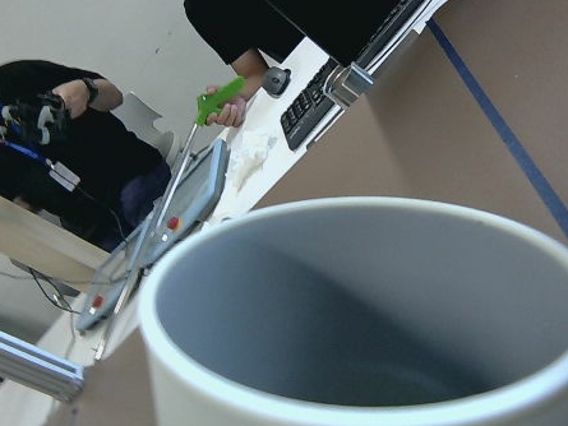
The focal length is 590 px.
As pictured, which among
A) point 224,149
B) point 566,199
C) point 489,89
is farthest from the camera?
point 224,149

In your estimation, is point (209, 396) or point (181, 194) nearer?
point (209, 396)

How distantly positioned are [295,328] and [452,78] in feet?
1.593

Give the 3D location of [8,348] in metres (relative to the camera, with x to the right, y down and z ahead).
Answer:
(-0.421, 0.207, 0.936)

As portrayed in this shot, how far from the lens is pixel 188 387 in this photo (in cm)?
9.4

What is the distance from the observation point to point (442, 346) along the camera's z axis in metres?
0.151

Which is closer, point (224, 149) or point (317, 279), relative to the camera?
point (317, 279)

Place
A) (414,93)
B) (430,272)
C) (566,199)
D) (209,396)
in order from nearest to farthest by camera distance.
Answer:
(209,396), (430,272), (566,199), (414,93)

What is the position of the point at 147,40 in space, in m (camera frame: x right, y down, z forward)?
(-0.598, -0.759, 2.574)

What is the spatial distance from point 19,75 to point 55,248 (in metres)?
0.608

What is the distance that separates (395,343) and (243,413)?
7.7cm

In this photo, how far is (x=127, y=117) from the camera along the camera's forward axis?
206.7cm

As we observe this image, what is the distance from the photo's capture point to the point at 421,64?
25.22 inches

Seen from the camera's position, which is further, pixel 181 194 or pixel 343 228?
pixel 181 194

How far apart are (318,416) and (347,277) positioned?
2.83 inches

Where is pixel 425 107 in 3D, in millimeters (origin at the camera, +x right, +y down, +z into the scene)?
(144, -107, 589)

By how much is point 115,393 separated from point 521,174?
673 mm

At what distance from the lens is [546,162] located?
41.7cm

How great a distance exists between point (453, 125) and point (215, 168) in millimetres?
834

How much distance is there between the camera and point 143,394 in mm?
790

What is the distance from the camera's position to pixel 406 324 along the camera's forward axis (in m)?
0.153

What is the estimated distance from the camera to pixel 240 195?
116.9cm

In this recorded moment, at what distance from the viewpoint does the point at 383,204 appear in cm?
14.7
